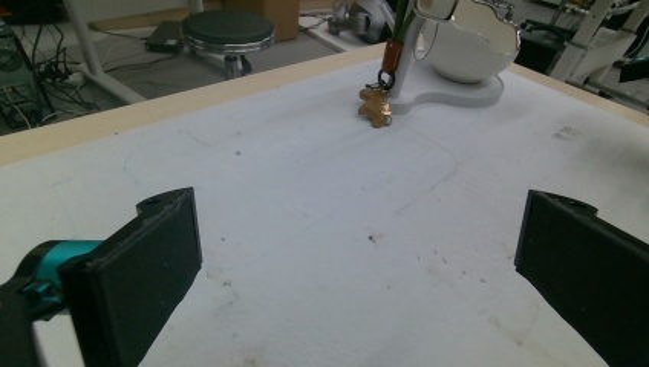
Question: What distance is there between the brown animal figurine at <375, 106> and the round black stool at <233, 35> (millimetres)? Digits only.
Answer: 833

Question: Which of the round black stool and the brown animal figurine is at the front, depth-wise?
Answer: brown animal figurine

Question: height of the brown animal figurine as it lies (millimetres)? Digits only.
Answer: 22

